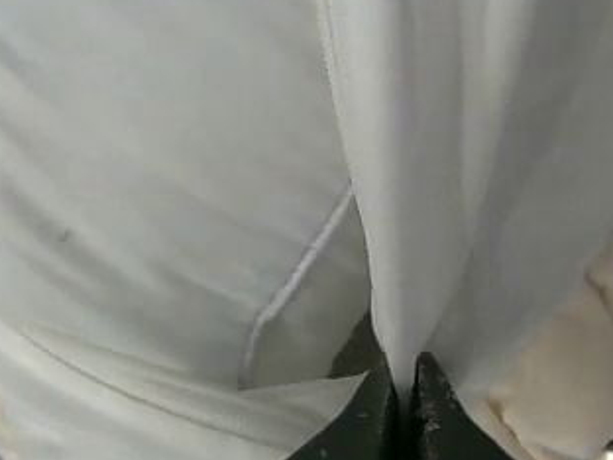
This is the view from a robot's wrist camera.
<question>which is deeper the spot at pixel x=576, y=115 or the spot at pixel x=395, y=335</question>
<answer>Of the spot at pixel x=576, y=115 and the spot at pixel x=395, y=335, the one sitting further away is the spot at pixel x=576, y=115.</answer>
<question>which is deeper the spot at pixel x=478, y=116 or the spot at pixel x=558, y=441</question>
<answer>Of the spot at pixel x=478, y=116 and the spot at pixel x=558, y=441, the one sitting further away is the spot at pixel x=558, y=441.</answer>
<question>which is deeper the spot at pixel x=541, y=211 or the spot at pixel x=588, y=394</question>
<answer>Of the spot at pixel x=541, y=211 and the spot at pixel x=588, y=394, the one sitting further away is the spot at pixel x=588, y=394.</answer>
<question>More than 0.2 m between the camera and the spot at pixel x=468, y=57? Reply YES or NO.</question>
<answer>NO.</answer>
